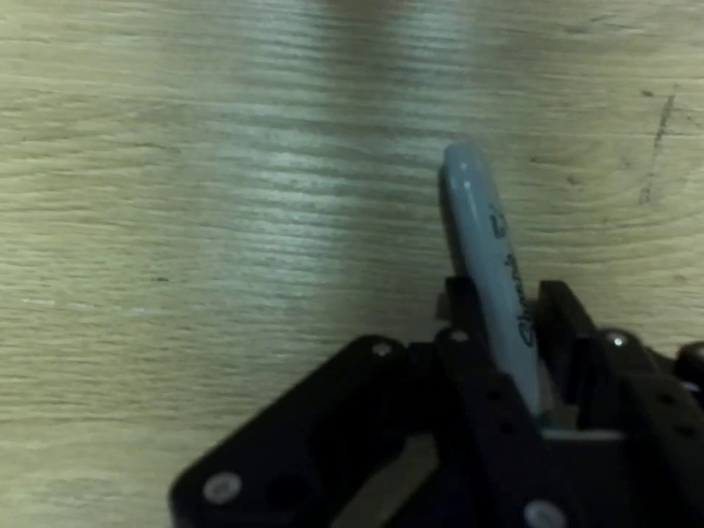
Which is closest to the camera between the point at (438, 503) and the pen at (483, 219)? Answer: The point at (438, 503).
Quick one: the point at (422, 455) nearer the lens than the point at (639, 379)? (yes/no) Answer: No.
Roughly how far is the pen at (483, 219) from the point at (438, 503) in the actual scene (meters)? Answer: Approximately 0.100 m.
